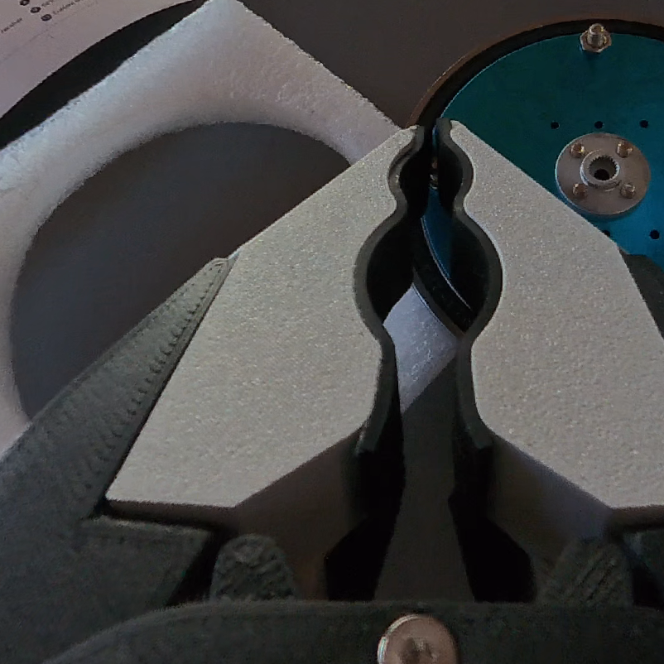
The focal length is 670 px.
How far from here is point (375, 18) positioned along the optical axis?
0.628 ft

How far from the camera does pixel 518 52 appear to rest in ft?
0.481

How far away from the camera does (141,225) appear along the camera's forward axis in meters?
0.189

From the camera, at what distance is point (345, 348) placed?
3.33 inches

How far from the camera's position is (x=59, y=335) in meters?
0.187

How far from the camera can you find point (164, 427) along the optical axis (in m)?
0.080
